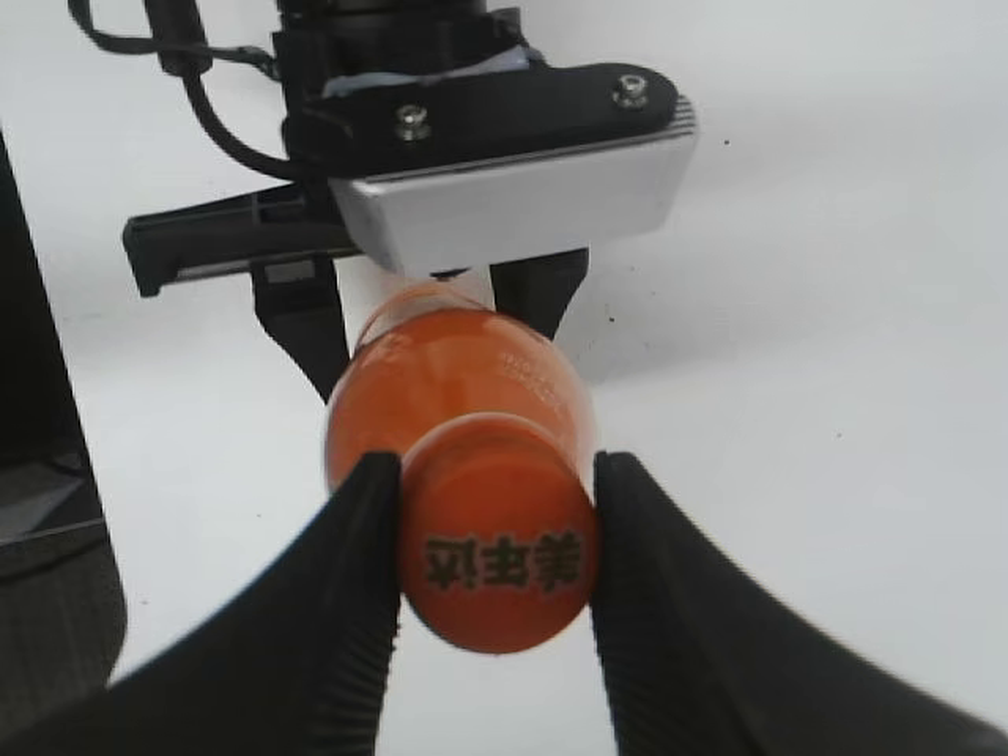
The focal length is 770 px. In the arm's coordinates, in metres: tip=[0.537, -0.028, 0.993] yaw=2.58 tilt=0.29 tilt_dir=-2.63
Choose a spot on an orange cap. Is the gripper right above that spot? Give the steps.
Orange cap: pixel (496, 553)
Going straight down, the gripper lands at: (500, 511)
Gap right in the image ≈ -0.003 m
Gap up in the image ≈ -0.003 m
Image right, in the arm's axes = (cos(yaw), sin(yaw)) = (cos(2.58), sin(2.58)) = (-0.846, 0.533)
Image up, in the arm's axes = (-sin(yaw), cos(yaw)) = (-0.533, -0.846)
Move = gap right × image right + gap up × image up = -0.003 × (-0.846, 0.533) + (-0.003) × (-0.533, -0.846) = (0.004, 0.001) m
Goal = tip + move = (0.537, -0.028) + (0.004, 0.001) = (0.541, -0.027) m
Distance to move = √(0.004² + 0.001²) = 0.004 m
Lined up (within 0.02 m)? 0.004 < 0.02, so yes
